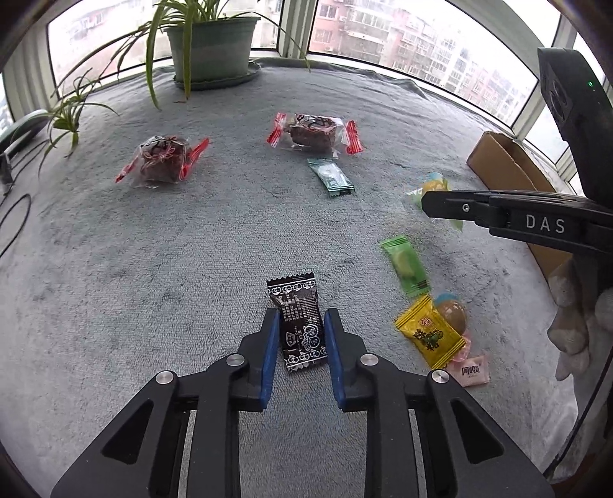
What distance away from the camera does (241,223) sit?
157 millimetres

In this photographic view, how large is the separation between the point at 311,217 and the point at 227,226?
6.0cm

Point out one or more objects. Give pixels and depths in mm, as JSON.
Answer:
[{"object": "teal packet", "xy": [331, 176], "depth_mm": 188}, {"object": "yellow packet", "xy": [429, 329], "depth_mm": 124}, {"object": "black printed snack packet", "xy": [297, 302], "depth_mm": 126}, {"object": "grey cloth", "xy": [154, 268], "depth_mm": 130}, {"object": "green candy", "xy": [406, 266], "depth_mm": 155}]

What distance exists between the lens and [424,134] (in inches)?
11.31

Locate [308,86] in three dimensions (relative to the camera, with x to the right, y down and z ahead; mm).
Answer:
(10, -271, 310)

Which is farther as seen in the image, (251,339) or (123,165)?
(123,165)

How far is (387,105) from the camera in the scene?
12.62 inches

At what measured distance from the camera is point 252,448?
0.290 ft

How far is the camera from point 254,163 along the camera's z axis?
0.190m

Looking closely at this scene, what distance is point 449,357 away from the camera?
120mm

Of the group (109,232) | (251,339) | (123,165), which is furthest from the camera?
(123,165)

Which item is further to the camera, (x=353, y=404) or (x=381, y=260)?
(x=381, y=260)

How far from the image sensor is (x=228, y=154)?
193 millimetres

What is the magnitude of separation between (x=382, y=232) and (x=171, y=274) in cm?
15.1

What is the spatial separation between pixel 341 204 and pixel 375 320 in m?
0.091

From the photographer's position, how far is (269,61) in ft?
1.173

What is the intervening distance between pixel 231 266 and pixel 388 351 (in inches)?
4.26

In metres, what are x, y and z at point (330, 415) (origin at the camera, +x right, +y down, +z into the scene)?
(0.015, 0.085, 0.104)
